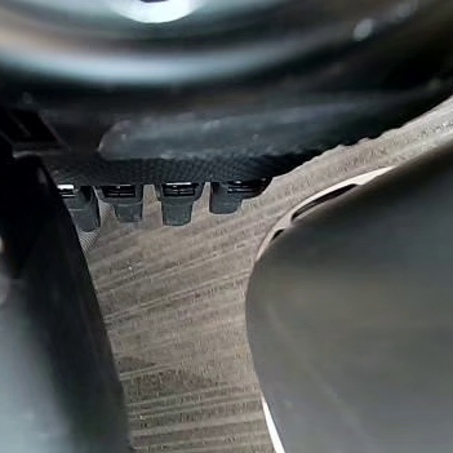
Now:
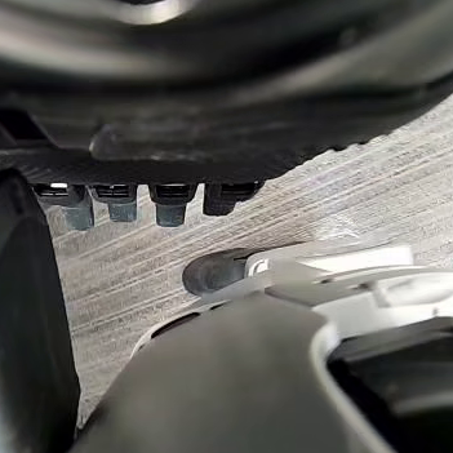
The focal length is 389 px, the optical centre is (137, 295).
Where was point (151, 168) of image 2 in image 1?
on the gripper
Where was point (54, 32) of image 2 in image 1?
moved
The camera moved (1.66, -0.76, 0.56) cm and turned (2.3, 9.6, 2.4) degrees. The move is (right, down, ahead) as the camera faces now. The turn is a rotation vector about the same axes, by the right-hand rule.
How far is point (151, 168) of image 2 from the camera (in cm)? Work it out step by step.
Same point in image 1: it moves with the camera, so can't triangulate
Depth ≈ 8.0 cm
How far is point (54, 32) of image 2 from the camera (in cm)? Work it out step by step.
Same point in image 1: it moved, so can't triangulate
Depth ≈ 4.2 cm
